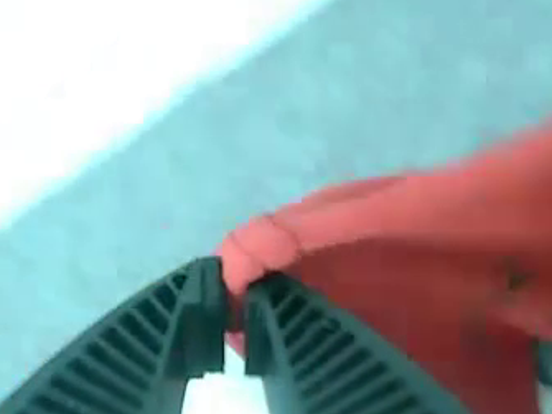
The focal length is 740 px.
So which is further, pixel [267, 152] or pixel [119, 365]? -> Pixel [267, 152]
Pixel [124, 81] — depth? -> 56.9 cm
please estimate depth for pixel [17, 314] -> 56.7 cm
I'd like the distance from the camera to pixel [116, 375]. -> 10.2 cm
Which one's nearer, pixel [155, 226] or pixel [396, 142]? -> Pixel [396, 142]
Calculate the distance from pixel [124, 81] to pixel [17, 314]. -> 19.3 cm
